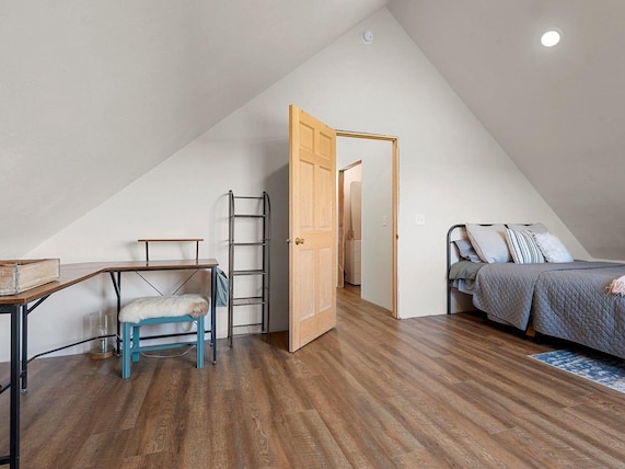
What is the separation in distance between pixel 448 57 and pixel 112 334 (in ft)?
14.1

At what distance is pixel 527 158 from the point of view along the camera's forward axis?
391 cm

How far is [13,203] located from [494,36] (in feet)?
13.0

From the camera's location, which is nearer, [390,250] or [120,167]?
[120,167]

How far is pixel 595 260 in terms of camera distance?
14.0 feet

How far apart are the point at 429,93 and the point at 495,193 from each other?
1.47m

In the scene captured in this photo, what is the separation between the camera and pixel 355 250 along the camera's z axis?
19.7 feet

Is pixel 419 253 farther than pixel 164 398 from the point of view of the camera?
Yes

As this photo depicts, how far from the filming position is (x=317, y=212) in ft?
9.74

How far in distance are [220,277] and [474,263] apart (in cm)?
273

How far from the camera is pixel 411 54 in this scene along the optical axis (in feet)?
12.1

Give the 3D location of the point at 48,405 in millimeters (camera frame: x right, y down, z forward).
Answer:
(-1500, 974, 1843)

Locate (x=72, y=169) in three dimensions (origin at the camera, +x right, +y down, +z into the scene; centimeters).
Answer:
(-131, -36, 177)

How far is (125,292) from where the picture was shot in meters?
2.74

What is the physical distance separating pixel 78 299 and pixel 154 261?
65 cm

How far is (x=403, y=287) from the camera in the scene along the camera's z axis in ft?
12.0

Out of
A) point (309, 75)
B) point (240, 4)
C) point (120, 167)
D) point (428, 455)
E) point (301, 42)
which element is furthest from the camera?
point (309, 75)

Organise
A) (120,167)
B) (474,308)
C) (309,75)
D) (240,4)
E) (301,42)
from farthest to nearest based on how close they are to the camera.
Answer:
(474,308)
(309,75)
(301,42)
(120,167)
(240,4)

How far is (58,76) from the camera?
1.06m

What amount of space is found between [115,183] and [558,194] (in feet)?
15.6

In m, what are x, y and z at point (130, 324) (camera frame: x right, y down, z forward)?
(-1.23, 0.61, 2.20)

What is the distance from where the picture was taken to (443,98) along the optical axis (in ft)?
12.6

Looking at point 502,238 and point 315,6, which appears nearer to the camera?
point 315,6
